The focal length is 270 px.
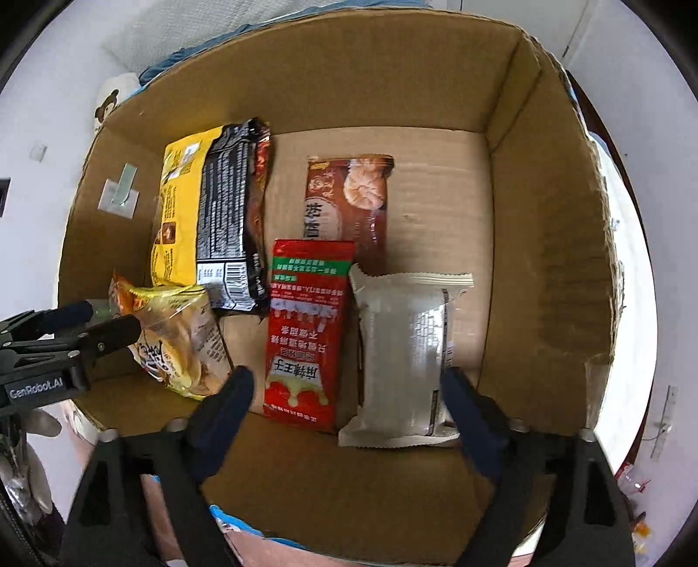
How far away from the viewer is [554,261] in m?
0.095

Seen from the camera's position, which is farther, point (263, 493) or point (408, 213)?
point (408, 213)

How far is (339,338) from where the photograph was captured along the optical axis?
170 millimetres

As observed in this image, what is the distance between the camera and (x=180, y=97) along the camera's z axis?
5.22 inches

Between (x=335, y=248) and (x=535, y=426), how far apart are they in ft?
0.501

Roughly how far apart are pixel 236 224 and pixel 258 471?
15.5 cm

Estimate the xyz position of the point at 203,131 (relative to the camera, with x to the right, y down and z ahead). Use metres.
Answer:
(-0.126, -0.145, 0.180)

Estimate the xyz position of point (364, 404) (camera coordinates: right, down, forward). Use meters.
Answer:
(0.011, 0.064, 0.150)

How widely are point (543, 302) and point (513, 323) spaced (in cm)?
3.1

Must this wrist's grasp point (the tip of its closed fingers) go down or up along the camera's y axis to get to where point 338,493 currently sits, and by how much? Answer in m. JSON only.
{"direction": "down", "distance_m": 0.067}

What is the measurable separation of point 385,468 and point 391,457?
1.3cm

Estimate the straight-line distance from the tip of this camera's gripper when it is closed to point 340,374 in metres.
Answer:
0.047

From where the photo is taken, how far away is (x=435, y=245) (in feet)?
0.557

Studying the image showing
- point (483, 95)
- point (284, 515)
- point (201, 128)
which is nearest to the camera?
point (284, 515)

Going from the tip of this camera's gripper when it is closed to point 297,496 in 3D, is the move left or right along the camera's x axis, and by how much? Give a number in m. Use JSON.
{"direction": "left", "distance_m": 0.026}

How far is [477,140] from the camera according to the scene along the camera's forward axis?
0.533 feet

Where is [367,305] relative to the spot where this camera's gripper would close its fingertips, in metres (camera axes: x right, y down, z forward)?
(0.011, -0.031, 0.023)

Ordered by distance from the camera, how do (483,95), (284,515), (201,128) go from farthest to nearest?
(201,128), (483,95), (284,515)

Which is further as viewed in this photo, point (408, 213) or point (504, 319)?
point (408, 213)

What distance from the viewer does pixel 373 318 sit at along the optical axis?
148mm

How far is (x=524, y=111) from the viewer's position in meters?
0.097

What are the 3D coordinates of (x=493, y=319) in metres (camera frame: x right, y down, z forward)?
(0.096, 0.016, 0.157)

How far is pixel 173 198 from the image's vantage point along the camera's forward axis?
0.169m

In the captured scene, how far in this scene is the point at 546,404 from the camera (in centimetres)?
8.6

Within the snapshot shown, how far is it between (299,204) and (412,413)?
0.161m

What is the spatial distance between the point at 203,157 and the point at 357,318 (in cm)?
16.8

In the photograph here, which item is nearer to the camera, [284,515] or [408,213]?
[284,515]
